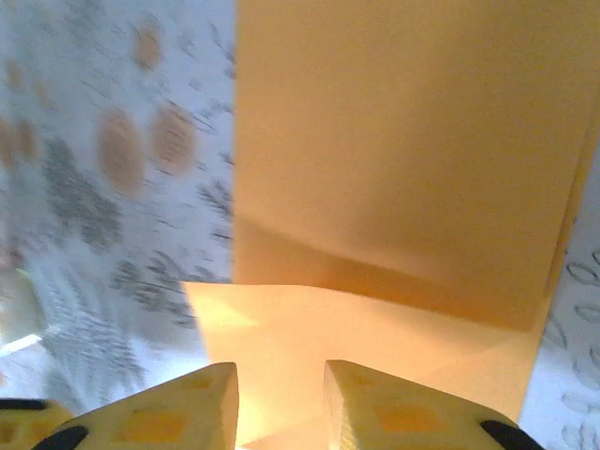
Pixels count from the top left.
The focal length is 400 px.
**Question:** Gripper-frame vertical error to the paper near 406,137 (millimetres)?
**Answer:** 49 mm up

**Question:** How much further along its pointing direction must the tool tip go to reach the level of the paper near 406,137 (millimetres)?
**Answer:** 34 mm

**Question:** Tell me whether the paper near 406,137 is left or right of the end effector.
**Answer:** Right

